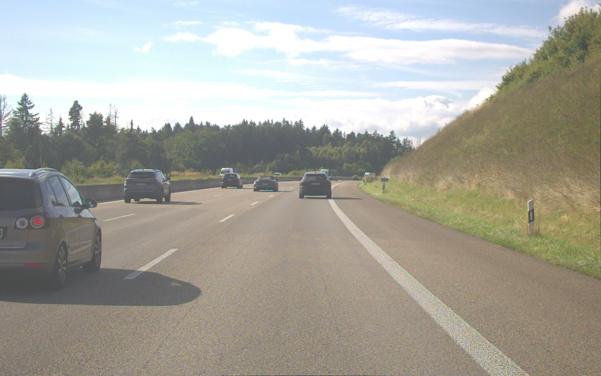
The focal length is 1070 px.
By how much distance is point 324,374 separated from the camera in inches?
321

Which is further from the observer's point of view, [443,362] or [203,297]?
[203,297]

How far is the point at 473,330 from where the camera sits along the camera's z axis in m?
10.6

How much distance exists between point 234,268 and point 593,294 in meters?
5.89

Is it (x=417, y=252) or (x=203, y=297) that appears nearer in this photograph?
(x=203, y=297)

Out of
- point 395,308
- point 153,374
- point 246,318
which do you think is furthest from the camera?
point 395,308

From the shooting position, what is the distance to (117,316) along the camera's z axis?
11430mm

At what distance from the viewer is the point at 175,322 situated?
35.9 ft

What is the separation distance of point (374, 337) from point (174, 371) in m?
2.41

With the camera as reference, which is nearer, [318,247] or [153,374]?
[153,374]

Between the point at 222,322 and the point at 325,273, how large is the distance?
557 centimetres

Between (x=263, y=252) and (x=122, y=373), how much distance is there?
12.2 meters

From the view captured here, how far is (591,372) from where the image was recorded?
8.34 m

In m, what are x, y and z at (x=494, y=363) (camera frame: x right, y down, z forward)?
(1.59, 1.44, 8.67)

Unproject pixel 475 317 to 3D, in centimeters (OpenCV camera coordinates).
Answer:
(191, 143, 1157)

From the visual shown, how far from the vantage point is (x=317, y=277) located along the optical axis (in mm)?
15760

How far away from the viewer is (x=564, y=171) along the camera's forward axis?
124ft

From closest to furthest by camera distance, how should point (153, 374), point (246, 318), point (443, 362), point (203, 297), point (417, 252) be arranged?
point (153, 374)
point (443, 362)
point (246, 318)
point (203, 297)
point (417, 252)

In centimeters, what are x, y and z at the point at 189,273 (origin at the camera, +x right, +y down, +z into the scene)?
(-166, 134, 1633)

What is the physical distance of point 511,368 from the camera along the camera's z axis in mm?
8548

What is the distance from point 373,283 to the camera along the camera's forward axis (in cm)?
1503

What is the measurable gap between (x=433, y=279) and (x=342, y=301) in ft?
9.79

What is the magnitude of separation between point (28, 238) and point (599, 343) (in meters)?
6.08
